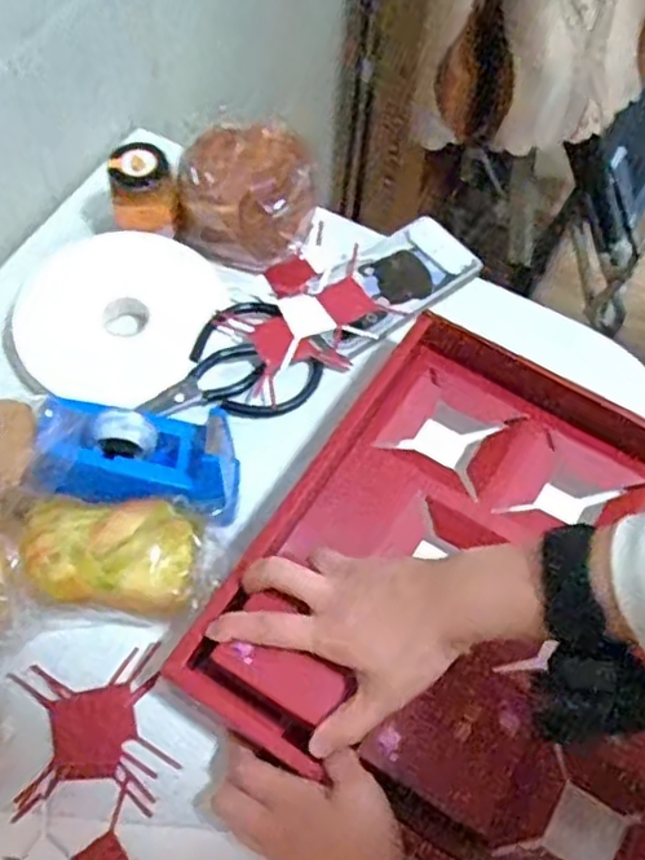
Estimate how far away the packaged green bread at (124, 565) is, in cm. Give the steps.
Opposite edges: (19, 540), (204, 566)
Real span ≈ 12.8 cm
Apparent span = √((204 − 19)² + (566 − 540)²) = 187 px
Focal length ≈ 800 px
Depth = focal length × real span ÷ apparent span = 800 × 12.8 ÷ 187 = 54.8 cm
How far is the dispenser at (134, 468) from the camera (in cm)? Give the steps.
Opposite edges: (35, 446), (239, 469)
Real span ≈ 14.1 cm
Apparent span = √((239 − 35)² + (469 − 446)²) = 205 px
Depth = focal length × real span ÷ apparent span = 800 × 14.1 ÷ 205 = 55.0 cm
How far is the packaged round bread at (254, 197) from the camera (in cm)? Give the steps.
Opposite edges: (253, 122), (253, 273)
Real span ≈ 13.0 cm
Apparent span = 273 − 122 = 151 px
Depth = focal length × real span ÷ apparent span = 800 × 13.0 ÷ 151 = 68.9 cm
